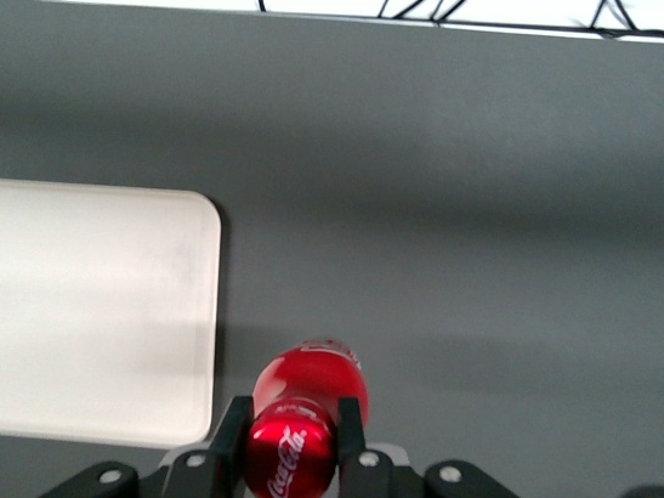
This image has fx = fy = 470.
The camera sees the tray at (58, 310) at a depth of 48.0 centimeters.
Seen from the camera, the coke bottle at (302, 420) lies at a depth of 13.1 centimeters.
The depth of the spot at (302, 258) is 47.8 centimeters.
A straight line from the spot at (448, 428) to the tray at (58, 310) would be 42.8 centimeters long.
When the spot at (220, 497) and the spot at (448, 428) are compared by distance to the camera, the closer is the spot at (220, 497).
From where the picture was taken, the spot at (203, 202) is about 47.3 centimeters away.
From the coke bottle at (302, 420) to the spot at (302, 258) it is 35.1 centimeters.
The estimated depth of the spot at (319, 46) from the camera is 46.8 centimeters.
